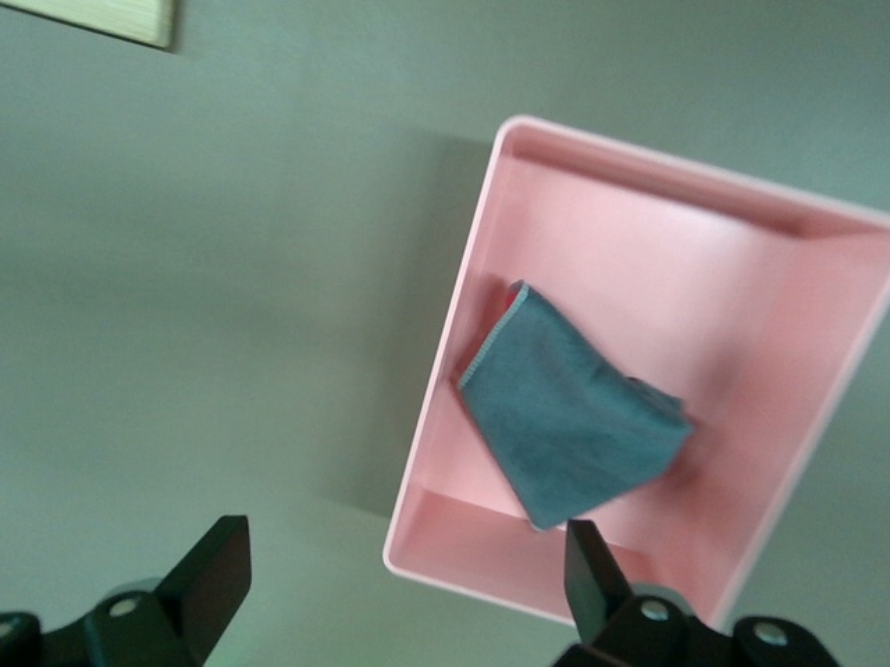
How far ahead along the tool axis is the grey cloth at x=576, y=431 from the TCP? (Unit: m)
0.262
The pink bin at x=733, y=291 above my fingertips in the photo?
yes
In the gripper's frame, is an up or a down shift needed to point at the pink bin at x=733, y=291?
up
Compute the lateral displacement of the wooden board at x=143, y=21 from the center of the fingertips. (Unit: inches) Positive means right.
-8.3
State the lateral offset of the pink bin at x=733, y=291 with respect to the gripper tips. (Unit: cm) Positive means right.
23.0
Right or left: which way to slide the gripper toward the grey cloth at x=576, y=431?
right
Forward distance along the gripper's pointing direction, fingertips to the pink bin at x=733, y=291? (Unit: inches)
9.9
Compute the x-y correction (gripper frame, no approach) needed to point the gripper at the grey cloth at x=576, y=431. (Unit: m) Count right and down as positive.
[0.116, 0.048]
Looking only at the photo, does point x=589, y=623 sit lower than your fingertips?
yes
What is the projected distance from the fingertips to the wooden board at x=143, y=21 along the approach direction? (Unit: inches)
10.3
